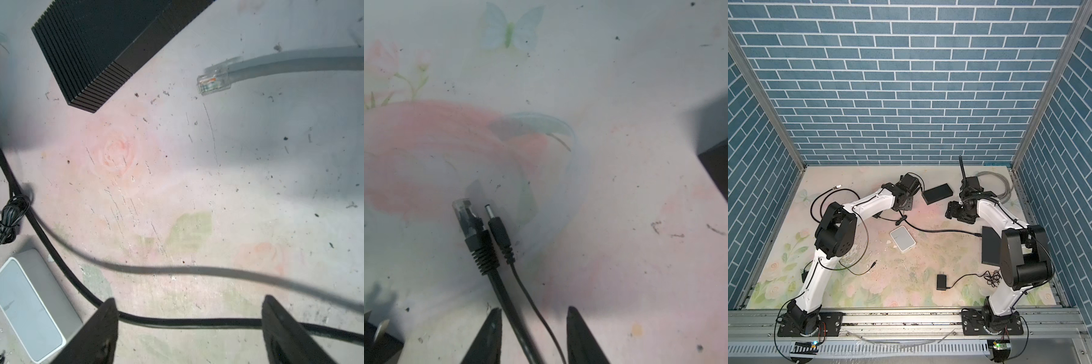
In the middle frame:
The approach-axis offset between the TCP and the barrel plug at <497, 225> is 4 centimetres.
To grasp the barrel plug at <497, 225>, the jaws have to slide left.
